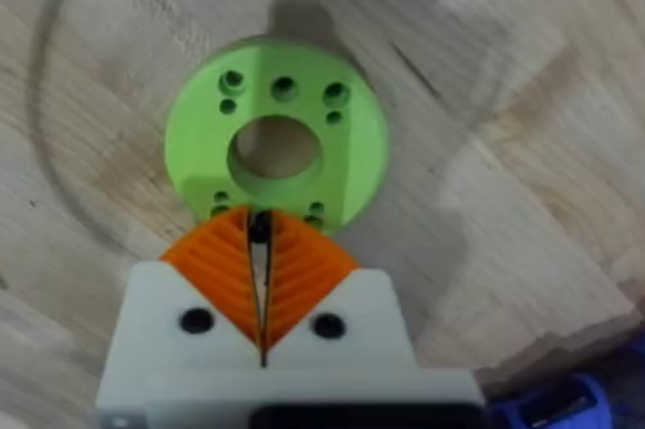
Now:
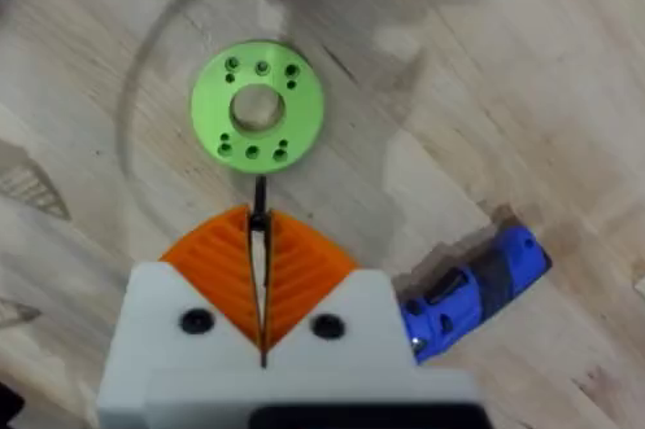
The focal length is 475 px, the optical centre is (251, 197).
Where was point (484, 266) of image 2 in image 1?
[621, 380]
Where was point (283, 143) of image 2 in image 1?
[317, 206]
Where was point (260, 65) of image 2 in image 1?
[280, 84]
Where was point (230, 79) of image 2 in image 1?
[228, 107]
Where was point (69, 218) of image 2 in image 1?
[5, 286]
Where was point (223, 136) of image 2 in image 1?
[220, 195]
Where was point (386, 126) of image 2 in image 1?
[486, 172]
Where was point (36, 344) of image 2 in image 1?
out of view
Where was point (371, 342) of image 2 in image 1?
on the gripper
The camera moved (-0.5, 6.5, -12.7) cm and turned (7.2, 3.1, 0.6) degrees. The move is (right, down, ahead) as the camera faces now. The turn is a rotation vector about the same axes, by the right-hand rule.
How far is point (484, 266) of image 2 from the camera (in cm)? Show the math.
In image 1: (621, 380)
Lens distortion: small
Without the rotation = (621, 380) rotated by (-7.2, -3.1, -0.6) degrees = (603, 439)
Disparity in y = 439 - 266 = 173 px
Pixels from centre = 439 - 197 = 242 px
Depth = (focal length * move down - pixels from centre * move ahead) / disparity = (475 * 6.5 - 242 * (-12.7)) / 173 = (3087.5 - (-3073.4)) / 173 = 6160.9 / 173 = 35.6 cm
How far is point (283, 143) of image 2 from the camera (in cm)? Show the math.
In image 1: (317, 206)
Lens distortion: small
Without the rotation = (317, 206) rotated by (-7.2, -3.1, -0.6) degrees = (292, 265)
Disparity in y = 265 - 143 = 122 px
Pixels from centre = 265 - 197 = 68 px
Depth = (focal length * move down - pixels from centre * move ahead) / disparity = (475 * 6.5 - 68 * (-12.7)) / 122 = (3087.5 - (-863.6)) / 122 = 3951.1 / 122 = 32.4 cm
